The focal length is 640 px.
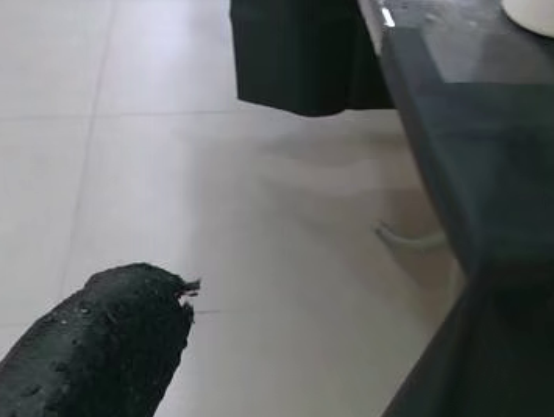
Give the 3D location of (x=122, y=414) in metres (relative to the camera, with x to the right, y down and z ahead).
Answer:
(-0.019, 0.025, 0.078)

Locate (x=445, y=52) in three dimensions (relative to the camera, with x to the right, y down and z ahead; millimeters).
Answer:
(78, -72, 292)

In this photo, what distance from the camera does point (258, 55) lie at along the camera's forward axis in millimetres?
1066

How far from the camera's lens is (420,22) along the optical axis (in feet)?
1.022

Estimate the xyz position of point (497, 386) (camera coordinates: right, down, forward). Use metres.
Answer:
(0.079, 0.064, 0.221)

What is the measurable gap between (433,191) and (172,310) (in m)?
0.165

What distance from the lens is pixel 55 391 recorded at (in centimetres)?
6.6

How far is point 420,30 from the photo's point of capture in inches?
12.06

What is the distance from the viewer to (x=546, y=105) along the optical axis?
0.860ft

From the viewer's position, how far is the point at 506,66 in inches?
11.12

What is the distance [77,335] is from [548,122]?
0.751 feet

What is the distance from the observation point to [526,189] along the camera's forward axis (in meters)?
0.224

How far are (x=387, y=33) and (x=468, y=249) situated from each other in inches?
5.35

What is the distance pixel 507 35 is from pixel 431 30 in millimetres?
37

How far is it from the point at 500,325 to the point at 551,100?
0.111m

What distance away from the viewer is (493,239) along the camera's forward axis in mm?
206

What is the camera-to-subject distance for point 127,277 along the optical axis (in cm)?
9.0

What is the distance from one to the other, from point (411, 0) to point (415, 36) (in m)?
0.038
